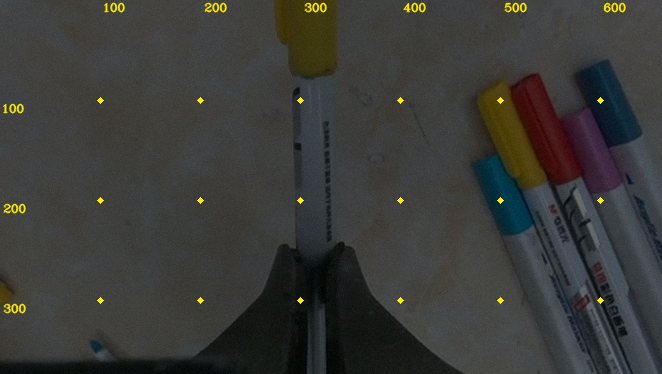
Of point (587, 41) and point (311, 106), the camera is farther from point (587, 41).
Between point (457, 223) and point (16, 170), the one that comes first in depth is point (457, 223).
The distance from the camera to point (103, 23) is 246 millimeters.
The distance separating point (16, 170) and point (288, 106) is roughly 135 millimeters.
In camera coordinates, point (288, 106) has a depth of 235 millimeters.
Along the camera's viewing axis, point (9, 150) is 261 millimeters out.
